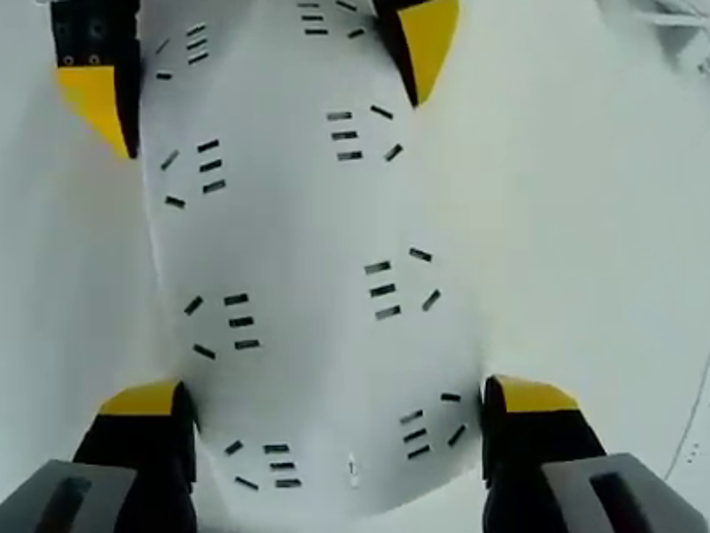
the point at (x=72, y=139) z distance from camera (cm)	11.8
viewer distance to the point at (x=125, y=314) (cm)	12.0
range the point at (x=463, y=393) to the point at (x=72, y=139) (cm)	18.1
